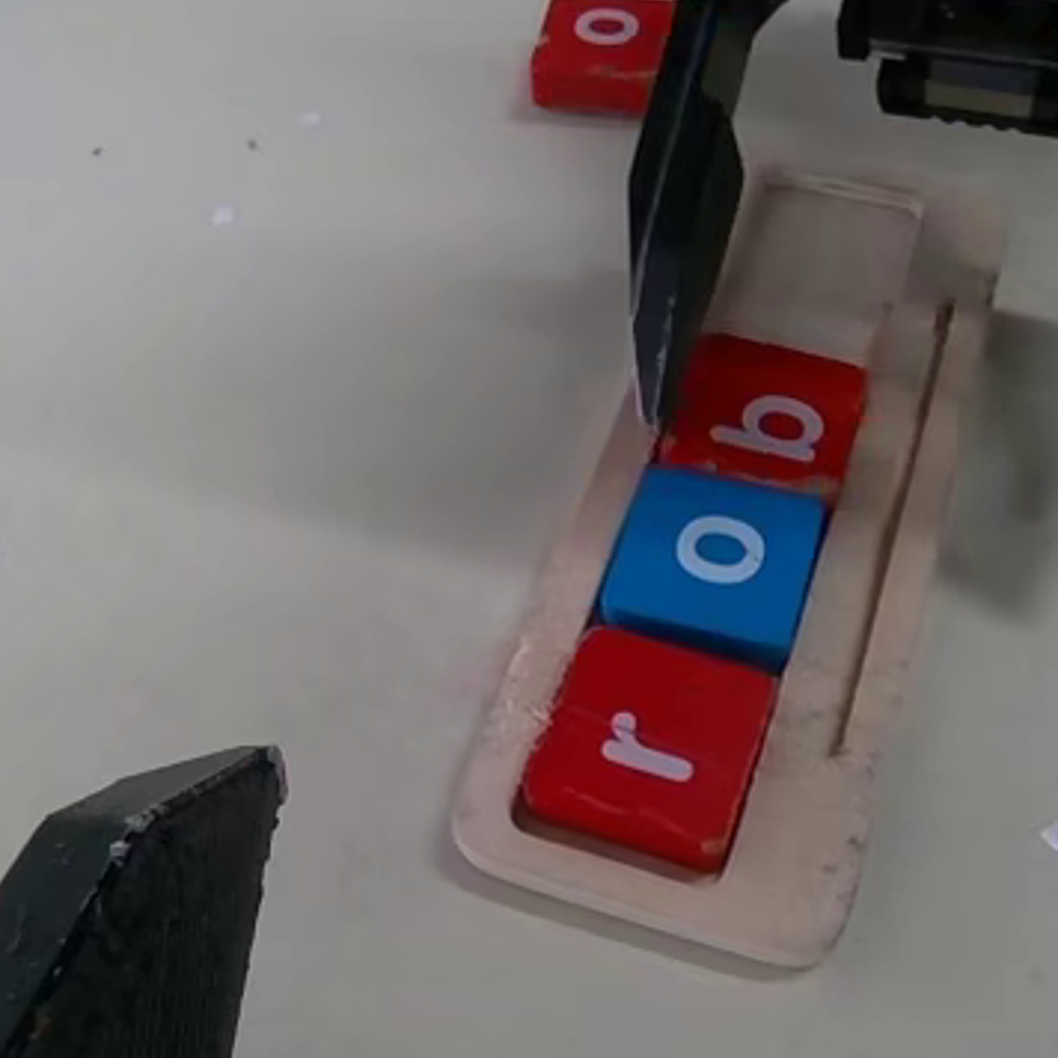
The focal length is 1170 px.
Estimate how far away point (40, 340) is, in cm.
22.3
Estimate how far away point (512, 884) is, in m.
0.17
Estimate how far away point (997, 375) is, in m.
0.22
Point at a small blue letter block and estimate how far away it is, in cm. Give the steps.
Position in the image: (711, 569)
Endpoints: (620, 535), (806, 588)
Apparent span = sqrt((806 - 620)**2 + (588 - 535)**2) = 193 px
Real span ~ 3.1 cm
Distance from the camera = focal length * real span / apparent span = 1170 * 3.1 / 193 = 18.8 cm
